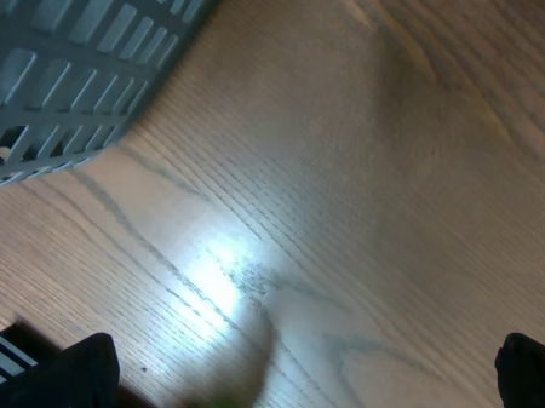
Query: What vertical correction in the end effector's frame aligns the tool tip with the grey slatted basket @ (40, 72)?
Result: 5.5 centimetres up
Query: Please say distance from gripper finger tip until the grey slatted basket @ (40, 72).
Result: 16.3 centimetres
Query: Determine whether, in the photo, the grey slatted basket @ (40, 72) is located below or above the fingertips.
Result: above
